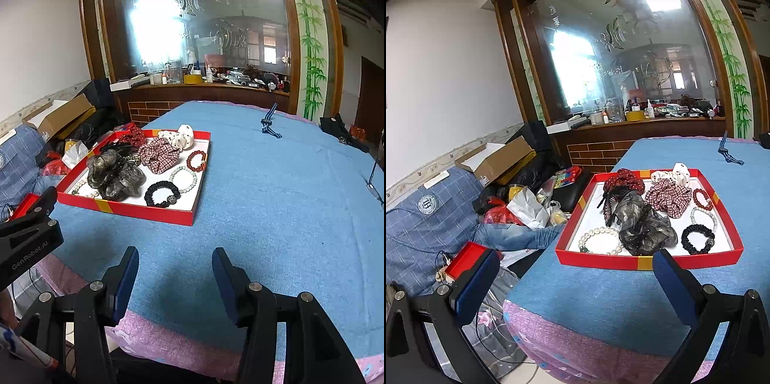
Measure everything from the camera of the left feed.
Prompt: what depth is the red tray at (149, 211) at
Measure in inches. Round it.
Response: approx. 10 inches

Prompt: what depth is point (303, 283) at
Measure in inches. Round it.
Response: approx. 7 inches

Prompt: what depth is point (26, 182) at
Measure in inches. Round it.
Response: approx. 32 inches

Prompt: what depth is point (158, 174) at
Measure in inches. Round it.
Response: approx. 13 inches

